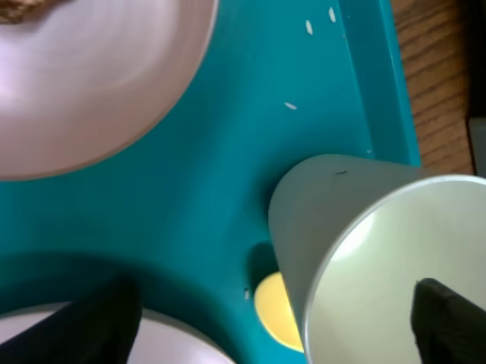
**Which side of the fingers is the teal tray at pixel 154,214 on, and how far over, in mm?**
54 mm left.

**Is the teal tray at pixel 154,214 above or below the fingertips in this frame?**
Above.

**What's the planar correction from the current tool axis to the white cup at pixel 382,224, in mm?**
49 mm right / 27 mm down.

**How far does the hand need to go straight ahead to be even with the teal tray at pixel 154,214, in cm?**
6.5 cm.

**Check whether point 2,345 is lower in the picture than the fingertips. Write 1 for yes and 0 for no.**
1.

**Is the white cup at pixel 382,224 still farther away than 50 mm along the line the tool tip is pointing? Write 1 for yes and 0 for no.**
1

